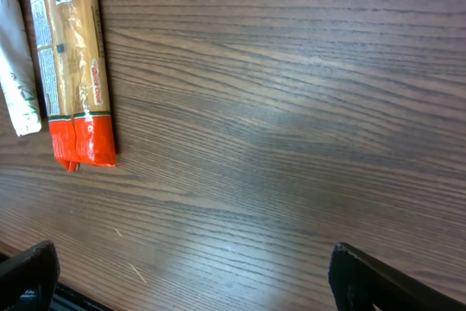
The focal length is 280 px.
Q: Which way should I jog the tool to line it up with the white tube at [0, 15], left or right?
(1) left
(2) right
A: 1
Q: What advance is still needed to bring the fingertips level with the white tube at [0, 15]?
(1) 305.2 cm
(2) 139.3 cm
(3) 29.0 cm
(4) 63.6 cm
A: 3
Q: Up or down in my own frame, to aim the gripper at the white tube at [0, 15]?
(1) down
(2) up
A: 2
